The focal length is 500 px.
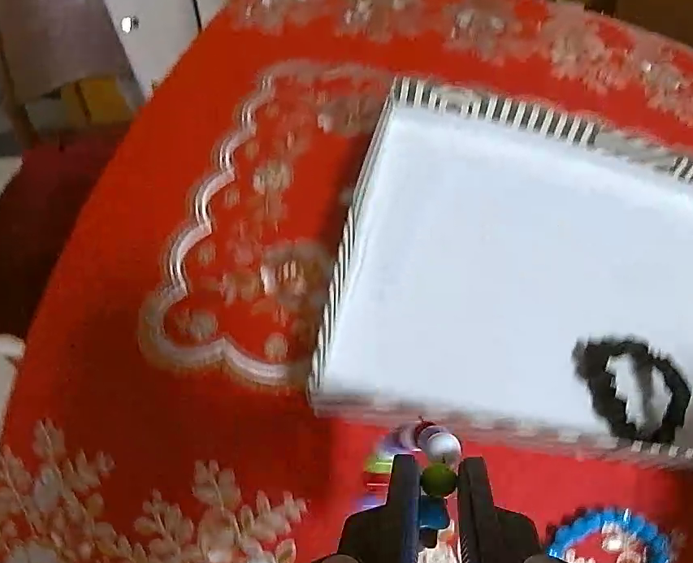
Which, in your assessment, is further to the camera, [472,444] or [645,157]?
[645,157]

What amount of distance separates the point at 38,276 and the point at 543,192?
70.9 centimetres

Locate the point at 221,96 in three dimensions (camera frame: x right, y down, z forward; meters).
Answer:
(-0.104, -0.150, 0.378)

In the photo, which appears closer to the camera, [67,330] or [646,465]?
[646,465]

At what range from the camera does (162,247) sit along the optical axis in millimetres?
298

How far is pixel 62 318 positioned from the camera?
272 millimetres

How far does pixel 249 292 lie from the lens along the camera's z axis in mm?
280

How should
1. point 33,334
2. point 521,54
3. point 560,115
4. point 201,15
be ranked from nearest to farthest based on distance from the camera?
point 33,334 → point 560,115 → point 521,54 → point 201,15

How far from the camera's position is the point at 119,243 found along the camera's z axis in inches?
11.83

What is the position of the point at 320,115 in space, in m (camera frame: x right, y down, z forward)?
(-0.022, -0.124, 0.363)

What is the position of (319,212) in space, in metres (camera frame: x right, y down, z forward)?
(-0.017, -0.043, 0.312)

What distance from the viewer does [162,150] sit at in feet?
1.133

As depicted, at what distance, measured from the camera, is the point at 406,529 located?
85 millimetres

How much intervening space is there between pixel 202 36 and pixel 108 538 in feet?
1.401

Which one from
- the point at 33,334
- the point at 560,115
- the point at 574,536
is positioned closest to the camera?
the point at 574,536

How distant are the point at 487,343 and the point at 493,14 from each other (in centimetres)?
40.0

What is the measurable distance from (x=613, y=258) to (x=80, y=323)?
13.27 inches

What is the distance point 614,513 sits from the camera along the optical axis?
0.675 feet

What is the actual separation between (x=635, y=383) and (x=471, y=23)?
0.389m

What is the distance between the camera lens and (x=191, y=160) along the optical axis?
0.339 m

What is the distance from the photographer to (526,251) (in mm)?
295

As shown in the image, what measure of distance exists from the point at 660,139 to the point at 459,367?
12.23 inches

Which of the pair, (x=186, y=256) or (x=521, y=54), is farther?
(x=521, y=54)
